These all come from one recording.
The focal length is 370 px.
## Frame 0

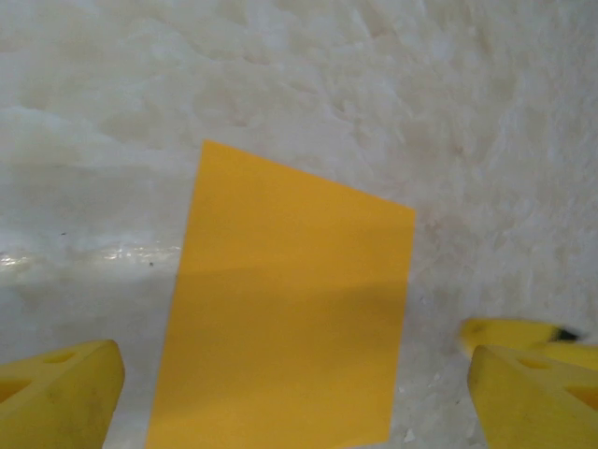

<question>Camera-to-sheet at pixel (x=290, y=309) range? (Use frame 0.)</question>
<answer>25.4 cm.</answer>
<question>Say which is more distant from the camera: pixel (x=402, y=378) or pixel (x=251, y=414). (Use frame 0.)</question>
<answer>Pixel (x=402, y=378).</answer>
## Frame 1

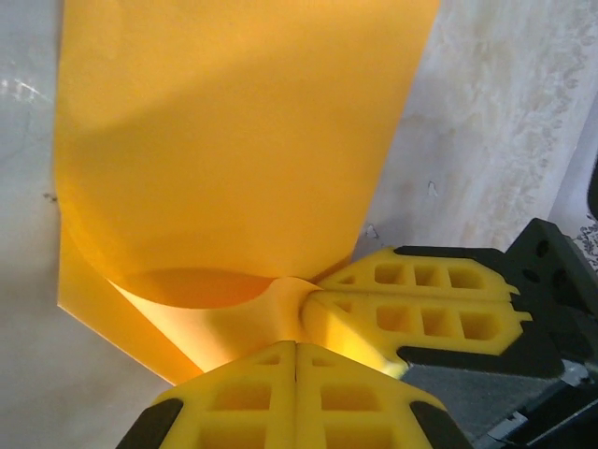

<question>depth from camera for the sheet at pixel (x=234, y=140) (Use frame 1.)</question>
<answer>8.6 cm.</answer>
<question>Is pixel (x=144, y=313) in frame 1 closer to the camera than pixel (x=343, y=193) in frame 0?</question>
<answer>Yep.</answer>
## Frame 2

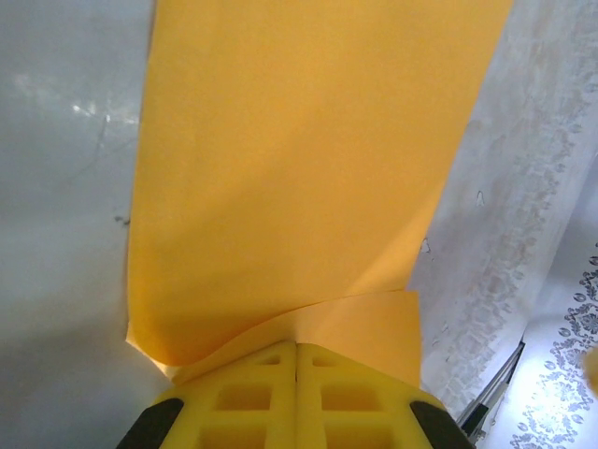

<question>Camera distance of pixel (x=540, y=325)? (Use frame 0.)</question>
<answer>23.9 cm.</answer>
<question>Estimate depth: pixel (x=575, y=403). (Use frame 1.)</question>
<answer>9.9 cm.</answer>
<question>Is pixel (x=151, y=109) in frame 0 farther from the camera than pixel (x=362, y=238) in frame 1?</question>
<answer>Yep.</answer>
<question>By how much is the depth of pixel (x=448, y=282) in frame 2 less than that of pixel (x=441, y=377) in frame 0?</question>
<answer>16.4 cm.</answer>
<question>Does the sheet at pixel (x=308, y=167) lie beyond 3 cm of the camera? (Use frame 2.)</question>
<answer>Yep.</answer>
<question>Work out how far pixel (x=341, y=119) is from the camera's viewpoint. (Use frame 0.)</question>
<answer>28.3 cm.</answer>
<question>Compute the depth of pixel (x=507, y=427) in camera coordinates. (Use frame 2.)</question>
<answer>61.6 cm.</answer>
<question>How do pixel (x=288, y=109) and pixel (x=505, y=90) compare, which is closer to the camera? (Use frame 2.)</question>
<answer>Pixel (x=288, y=109).</answer>
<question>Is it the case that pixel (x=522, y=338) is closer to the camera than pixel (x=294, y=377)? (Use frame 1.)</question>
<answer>Nope.</answer>
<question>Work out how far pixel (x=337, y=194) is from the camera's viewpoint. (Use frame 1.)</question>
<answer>12.1 cm.</answer>
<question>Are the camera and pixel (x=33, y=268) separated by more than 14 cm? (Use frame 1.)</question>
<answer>Nope.</answer>
